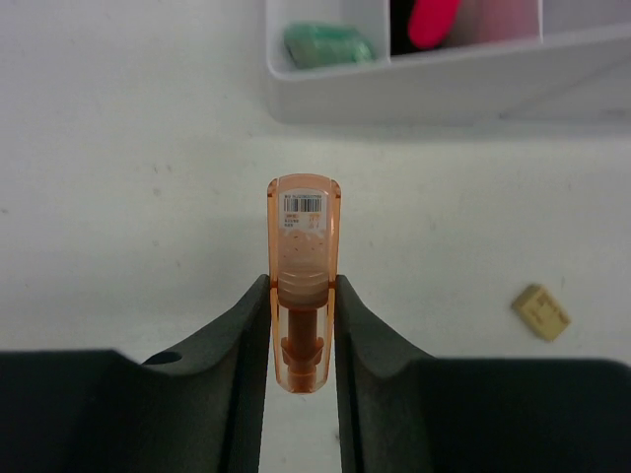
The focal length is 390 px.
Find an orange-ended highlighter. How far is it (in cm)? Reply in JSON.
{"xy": [303, 201], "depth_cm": 13.8}
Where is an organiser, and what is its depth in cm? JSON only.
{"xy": [516, 58], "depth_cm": 14.7}
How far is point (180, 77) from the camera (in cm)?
23.0
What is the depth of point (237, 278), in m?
0.23
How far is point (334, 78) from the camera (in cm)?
16.4
